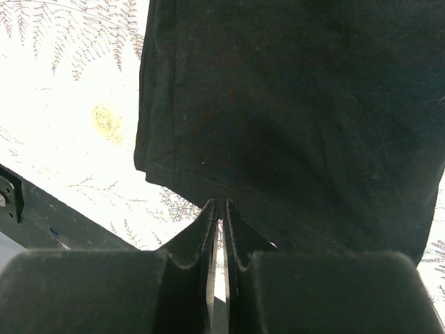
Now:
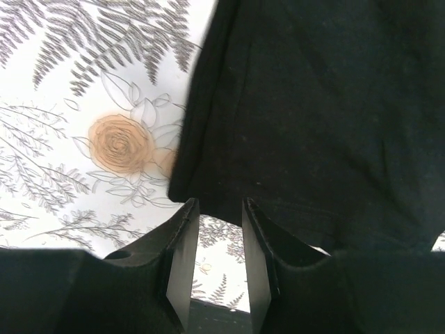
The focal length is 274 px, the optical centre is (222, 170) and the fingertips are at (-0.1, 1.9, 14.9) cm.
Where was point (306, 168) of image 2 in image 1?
[246, 153]
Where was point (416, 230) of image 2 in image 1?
[371, 243]
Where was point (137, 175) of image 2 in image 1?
[118, 148]
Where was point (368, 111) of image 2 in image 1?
[300, 95]
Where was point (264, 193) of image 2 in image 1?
[209, 173]
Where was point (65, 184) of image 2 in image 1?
[75, 149]
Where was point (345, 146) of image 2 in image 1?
[281, 133]
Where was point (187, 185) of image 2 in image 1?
[145, 156]
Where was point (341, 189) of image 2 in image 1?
[284, 181]
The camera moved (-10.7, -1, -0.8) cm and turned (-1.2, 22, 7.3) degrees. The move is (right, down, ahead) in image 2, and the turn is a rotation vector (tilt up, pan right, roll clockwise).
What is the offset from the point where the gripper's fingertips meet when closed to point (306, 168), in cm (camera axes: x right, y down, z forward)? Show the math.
In image 1: (246, 153)
Lens distortion: small
Corrected for the turn = (246, 153) rotated by (1.2, -22, -7.3) degrees = (136, 150)
Disparity in x = 136 − 306 = -170 px
Pixels from centre = 136 − 222 = -86 px
Depth = (focal length × move right − pixels from centre × move ahead) / disparity = (274 × (-10.7) − (-86) × (-0.8)) / (-170) = (-2931.8 − 68.8) / (-170) = -3000.6 / (-170) = 17.7 cm
Right of the camera = (x − centre x) × depth / focal length = (306 − 222) × 17.7 / 274 = 5.4 cm
Down from the camera = (y − centre y) × depth / focal length = (168 − 170) × 17.7 / 274 = -0.1 cm
From the fingertips = (right, down, depth) − fingertips = (5.4, -0.1, 17.7) − (-0.1, 1.9, 14.9) = (5.5, -2.0, 2.8) cm
Between the fingers? no
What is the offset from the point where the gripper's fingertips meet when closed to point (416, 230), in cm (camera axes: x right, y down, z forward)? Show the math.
In image 1: (371, 243)
Lens distortion: small
Corrected for the turn = (371, 243) rotated by (1.2, -22, -7.3) degrees = (260, 218)
Disparity in x = 260 − 416 = -156 px
Pixels from centre = 260 − 222 = 38 px
Depth = (focal length × move right − pixels from centre × move ahead) / disparity = (274 × (-10.7) − 38 × (-0.8)) / (-156) = (-2931.8 − (-30.4)) / (-156) = -2901.4 / (-156) = 18.6 cm
Right of the camera ≈ 13.3 cm
Down from the camera ≈ 4.2 cm
From the fingertips = (right, down, depth) − fingertips = (13.3, 4.2, 18.6) − (-0.1, 1.9, 14.9) = (13.4, 2.3, 3.7) cm
Between the fingers? no
